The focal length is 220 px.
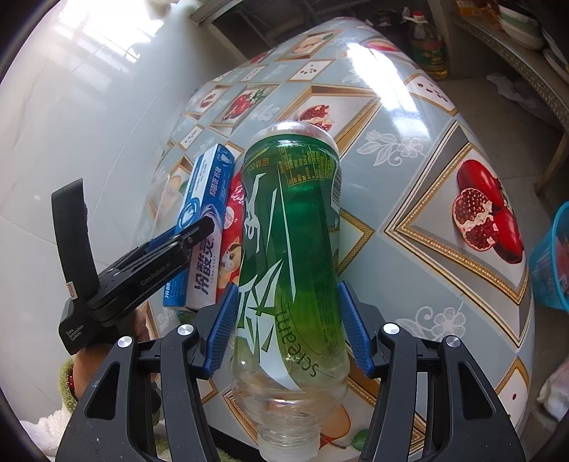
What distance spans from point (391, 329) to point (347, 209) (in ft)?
0.357

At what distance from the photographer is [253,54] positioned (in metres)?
0.917

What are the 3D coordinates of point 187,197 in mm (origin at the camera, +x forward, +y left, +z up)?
(234, 119, 42)

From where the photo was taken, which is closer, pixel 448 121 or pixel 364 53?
pixel 448 121

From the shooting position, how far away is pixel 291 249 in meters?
0.104

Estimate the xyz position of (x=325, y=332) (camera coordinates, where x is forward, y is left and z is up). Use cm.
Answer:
(9.5, -1.7, -4.6)

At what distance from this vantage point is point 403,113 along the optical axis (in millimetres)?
161

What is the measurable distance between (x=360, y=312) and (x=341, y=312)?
0.019 m

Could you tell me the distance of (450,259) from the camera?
10.8 cm

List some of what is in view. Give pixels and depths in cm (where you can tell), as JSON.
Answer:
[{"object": "green bottle", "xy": [292, 249], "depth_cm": 10.5}, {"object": "blue basket", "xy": [551, 263]}]

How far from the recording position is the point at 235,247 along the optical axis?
0.214m

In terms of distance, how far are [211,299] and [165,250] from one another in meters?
0.080

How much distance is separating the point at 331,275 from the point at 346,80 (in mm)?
247

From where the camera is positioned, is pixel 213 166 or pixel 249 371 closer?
pixel 249 371

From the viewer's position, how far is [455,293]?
10.0 cm

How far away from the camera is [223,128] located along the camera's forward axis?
1.137 ft

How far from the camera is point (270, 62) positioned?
1.263 ft
